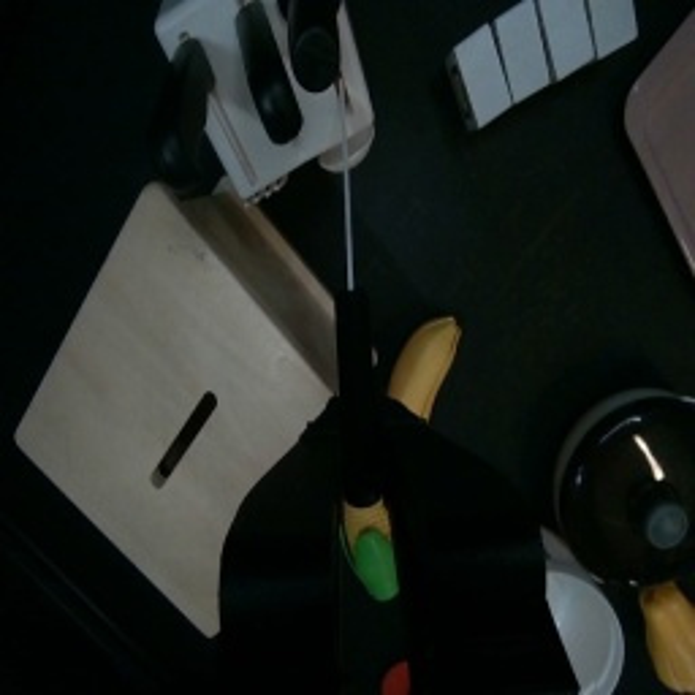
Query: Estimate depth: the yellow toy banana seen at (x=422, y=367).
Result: 29.2 cm
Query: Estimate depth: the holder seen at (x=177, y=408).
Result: 22.5 cm
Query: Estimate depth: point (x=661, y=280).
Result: 29.1 cm
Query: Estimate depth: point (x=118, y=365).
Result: 22.1 cm
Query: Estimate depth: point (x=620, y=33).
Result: 23.0 cm
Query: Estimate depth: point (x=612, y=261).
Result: 29.1 cm
